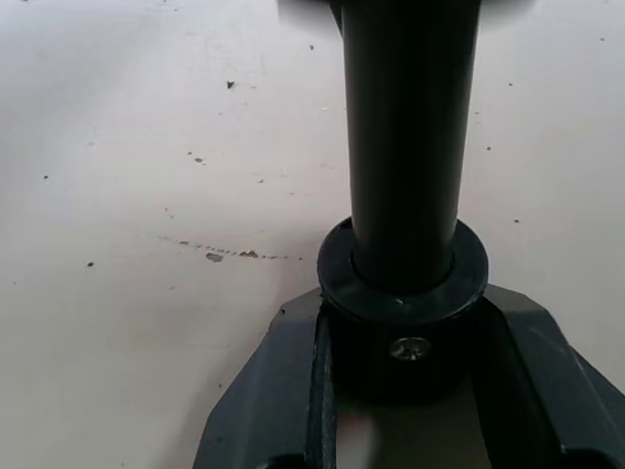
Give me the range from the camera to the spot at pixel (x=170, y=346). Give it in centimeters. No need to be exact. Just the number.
11
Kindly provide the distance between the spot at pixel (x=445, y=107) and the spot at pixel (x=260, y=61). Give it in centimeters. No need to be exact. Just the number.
14
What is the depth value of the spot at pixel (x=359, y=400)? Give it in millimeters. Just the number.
92
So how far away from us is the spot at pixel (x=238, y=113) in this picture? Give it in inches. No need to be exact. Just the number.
6
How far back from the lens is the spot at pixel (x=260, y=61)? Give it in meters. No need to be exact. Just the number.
0.19
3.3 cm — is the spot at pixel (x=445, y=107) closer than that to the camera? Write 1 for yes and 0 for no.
0
